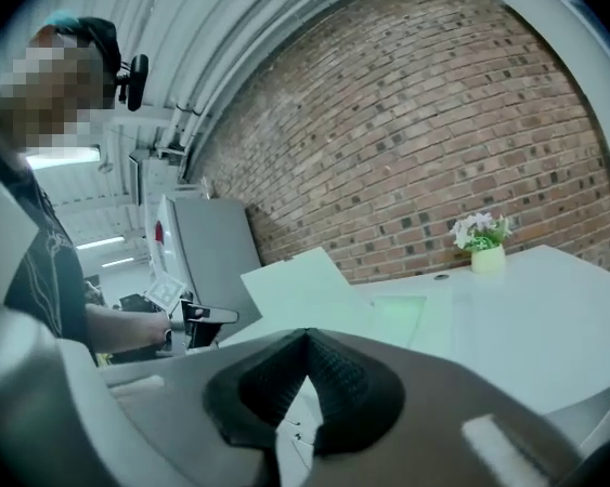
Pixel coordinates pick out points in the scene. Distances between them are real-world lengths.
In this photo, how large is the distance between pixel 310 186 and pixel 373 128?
0.44 m

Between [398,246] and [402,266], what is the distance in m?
0.10

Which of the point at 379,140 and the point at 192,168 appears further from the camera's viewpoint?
the point at 192,168

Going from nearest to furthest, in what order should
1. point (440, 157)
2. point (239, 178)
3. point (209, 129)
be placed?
point (440, 157) → point (239, 178) → point (209, 129)

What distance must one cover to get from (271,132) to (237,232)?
2.391ft

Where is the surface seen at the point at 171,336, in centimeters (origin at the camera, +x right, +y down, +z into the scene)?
(-25.7, 17.7, 23.6)

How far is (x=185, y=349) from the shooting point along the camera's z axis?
241 mm

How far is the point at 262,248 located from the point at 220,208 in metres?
0.43

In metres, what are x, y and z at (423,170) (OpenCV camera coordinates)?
(0.483, -0.303, 0.557)

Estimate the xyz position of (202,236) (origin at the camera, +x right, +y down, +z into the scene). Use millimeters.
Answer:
(-619, -46, 891)

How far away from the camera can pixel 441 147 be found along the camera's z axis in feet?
1.61

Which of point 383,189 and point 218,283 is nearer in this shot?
point 383,189

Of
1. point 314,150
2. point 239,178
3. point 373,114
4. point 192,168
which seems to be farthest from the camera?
point 192,168

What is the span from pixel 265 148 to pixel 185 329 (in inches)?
45.03

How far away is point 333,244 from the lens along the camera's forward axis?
0.87 m

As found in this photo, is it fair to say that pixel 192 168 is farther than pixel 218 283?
Yes

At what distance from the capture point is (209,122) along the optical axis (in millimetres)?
1474

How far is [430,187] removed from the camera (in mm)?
553

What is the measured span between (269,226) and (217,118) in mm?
1416

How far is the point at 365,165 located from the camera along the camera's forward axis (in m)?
0.69

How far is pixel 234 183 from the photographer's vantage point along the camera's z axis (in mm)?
1329

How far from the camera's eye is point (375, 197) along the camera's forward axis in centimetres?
70.0

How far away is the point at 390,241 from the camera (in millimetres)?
692
